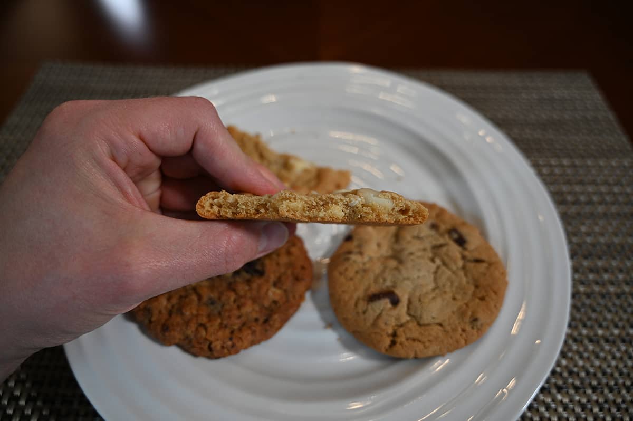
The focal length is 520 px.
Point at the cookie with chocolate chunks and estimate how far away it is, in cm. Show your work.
Pixel: (231, 305)
Edge pixels: (152, 335), (311, 273)
Apparent size = √((311 - 152)² + (335 - 273)²) = 171 px
Actual size ≈ 7.8 cm
Depth = focal length · actual size / apparent size = 520 · 7.8 / 171 = 23.7 cm
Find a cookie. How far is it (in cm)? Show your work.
Pixel: (315, 208)
Edge pixels: (197, 206), (425, 209)
Apparent size = √((425 - 197)² + (209 - 206)²) = 228 px
Actual size ≈ 8.1 cm
Depth = focal length · actual size / apparent size = 520 · 8.1 / 228 = 18.5 cm
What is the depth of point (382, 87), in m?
0.32
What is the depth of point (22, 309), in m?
0.18
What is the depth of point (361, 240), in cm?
25.7
